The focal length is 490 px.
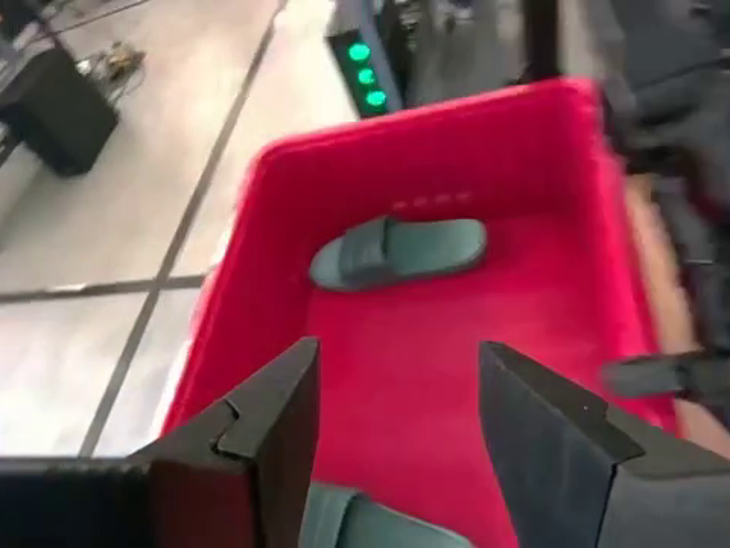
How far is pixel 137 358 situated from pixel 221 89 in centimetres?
172.7

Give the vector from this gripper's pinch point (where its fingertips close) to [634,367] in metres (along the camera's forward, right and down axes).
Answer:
(0.216, 0.170, 0.042)

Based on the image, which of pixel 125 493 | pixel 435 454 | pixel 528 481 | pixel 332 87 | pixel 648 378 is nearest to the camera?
pixel 125 493

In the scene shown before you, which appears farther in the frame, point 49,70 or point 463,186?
point 49,70

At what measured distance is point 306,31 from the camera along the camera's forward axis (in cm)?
294.5

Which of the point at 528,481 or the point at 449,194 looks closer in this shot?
the point at 528,481

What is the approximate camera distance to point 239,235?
59.4 cm

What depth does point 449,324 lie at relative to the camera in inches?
25.27

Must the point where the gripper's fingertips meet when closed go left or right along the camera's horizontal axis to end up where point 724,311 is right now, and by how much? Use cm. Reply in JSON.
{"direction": "right", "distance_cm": 20.9}

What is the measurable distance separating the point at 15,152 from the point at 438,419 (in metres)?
3.681

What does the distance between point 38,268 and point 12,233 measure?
47.3 centimetres

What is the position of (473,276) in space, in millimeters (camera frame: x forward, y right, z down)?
(673, 148, 3)

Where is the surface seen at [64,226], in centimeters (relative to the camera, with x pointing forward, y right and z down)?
(254.0, -156.3, -24.9)

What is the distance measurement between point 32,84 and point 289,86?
131.7cm

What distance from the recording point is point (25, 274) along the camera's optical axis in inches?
94.64

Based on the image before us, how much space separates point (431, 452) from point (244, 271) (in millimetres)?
302

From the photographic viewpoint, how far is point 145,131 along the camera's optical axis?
2.859 meters

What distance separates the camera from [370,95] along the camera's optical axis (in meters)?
2.153

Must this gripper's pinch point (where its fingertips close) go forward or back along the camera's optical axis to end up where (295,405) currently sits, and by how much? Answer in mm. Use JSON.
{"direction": "back", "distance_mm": 30}

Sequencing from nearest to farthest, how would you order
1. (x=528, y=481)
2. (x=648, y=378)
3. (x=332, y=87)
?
1. (x=528, y=481)
2. (x=648, y=378)
3. (x=332, y=87)

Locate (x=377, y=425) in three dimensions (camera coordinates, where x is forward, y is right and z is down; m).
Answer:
(0.593, 0.016, 0.183)

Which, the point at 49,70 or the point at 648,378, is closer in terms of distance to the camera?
the point at 648,378

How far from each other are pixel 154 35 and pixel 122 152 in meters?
1.442

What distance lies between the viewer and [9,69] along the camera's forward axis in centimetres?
279.8

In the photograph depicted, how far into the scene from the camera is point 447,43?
2066 millimetres

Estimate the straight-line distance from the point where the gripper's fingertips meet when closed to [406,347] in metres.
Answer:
0.540

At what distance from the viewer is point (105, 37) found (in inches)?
152.37
